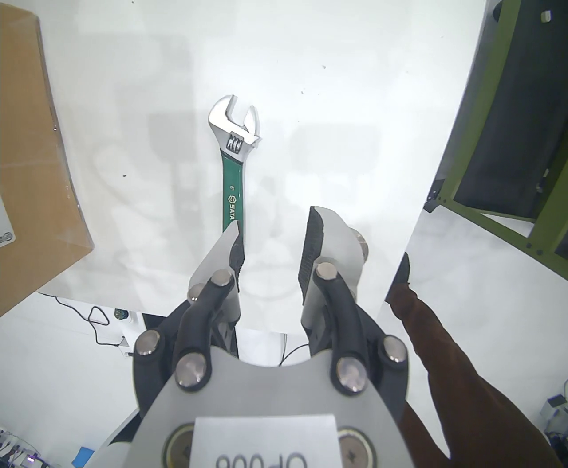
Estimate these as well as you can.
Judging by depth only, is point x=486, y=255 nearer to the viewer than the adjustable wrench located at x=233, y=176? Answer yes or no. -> No.
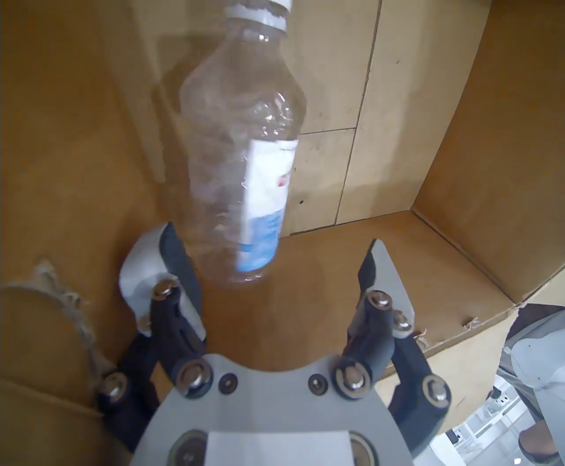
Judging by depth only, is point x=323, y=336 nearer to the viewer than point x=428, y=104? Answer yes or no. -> Yes.
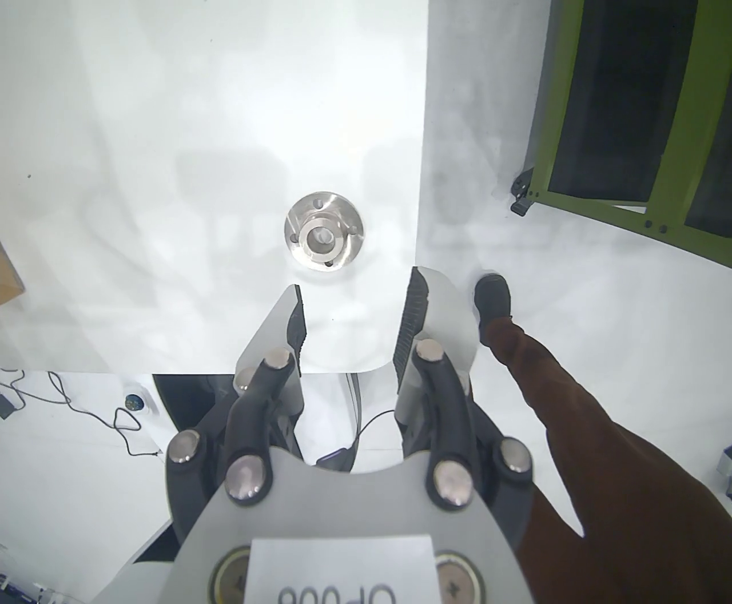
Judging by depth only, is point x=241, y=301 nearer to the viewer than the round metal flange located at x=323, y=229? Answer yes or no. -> No.
